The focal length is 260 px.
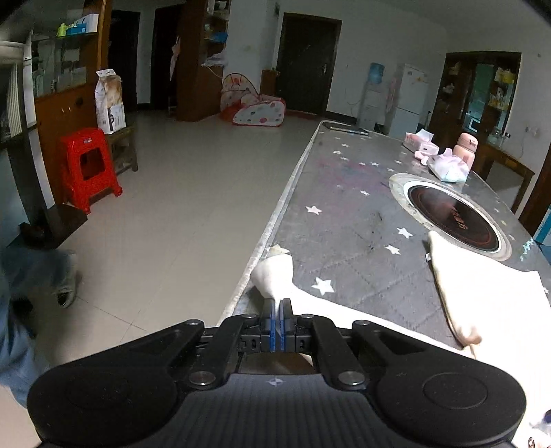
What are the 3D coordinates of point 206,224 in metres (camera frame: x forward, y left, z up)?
(1.415, 0.398, 0.102)

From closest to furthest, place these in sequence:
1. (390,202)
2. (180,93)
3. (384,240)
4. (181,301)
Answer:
(384,240) → (390,202) → (181,301) → (180,93)

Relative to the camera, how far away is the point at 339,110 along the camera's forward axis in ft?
13.661

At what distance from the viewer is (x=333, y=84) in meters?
3.917

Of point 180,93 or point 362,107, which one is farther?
point 362,107

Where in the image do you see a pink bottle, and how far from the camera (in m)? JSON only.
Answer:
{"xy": [465, 148], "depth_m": 0.612}

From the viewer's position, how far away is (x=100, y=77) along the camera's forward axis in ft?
3.851

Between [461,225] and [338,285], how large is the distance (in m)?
0.354

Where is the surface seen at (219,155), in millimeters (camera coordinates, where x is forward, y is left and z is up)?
(2246, 531, 806)

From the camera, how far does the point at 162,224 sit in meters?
1.366

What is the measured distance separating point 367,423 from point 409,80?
4.702 meters

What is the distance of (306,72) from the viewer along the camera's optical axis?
3.866 metres

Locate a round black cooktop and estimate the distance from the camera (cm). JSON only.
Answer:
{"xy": [453, 217], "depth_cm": 43.4}

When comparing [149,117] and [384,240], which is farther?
[149,117]

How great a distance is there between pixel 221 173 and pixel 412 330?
1941mm

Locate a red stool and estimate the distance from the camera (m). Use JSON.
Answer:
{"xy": [87, 165], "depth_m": 1.272}

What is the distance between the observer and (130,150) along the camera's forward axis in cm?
173.5

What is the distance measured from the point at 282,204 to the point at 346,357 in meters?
0.308

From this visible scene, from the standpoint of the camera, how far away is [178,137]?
262.3 cm

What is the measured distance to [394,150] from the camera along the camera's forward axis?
735 mm
